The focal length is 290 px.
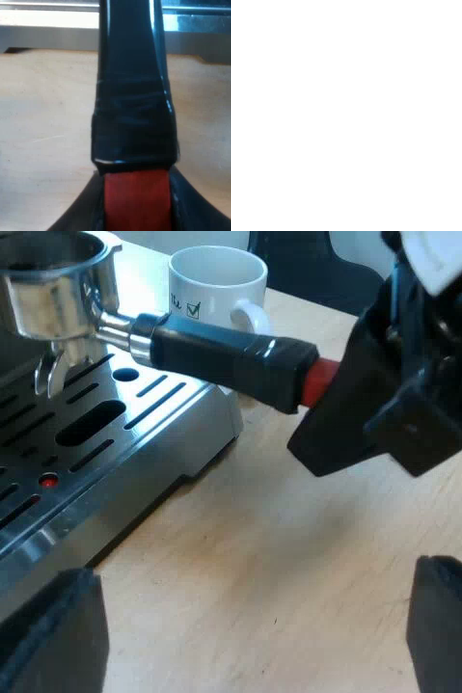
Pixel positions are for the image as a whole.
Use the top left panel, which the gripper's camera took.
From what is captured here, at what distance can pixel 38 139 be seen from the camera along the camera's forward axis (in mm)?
266

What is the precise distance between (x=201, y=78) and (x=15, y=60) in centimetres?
17.0

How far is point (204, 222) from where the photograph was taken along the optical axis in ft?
0.232

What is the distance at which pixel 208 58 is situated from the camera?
0.758 ft

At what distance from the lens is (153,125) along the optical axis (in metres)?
0.089

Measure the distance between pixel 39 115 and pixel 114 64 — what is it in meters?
0.189

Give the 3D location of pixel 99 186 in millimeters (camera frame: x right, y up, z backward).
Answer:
(-5, -22, -93)

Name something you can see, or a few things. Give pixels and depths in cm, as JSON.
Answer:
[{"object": "handle", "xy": [133, 96], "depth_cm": 9.1}]

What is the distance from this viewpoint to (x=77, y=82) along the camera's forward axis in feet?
0.888

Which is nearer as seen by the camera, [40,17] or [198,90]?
[40,17]

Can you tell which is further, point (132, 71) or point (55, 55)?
point (55, 55)

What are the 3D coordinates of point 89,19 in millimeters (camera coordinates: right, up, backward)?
(-19, 70, -219)

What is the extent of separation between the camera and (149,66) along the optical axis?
0.094 metres

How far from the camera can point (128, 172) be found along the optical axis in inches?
3.55

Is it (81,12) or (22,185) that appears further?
(22,185)

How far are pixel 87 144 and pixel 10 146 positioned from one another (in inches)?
2.70

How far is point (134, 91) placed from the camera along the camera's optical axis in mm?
92

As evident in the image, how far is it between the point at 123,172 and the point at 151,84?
0.096 ft
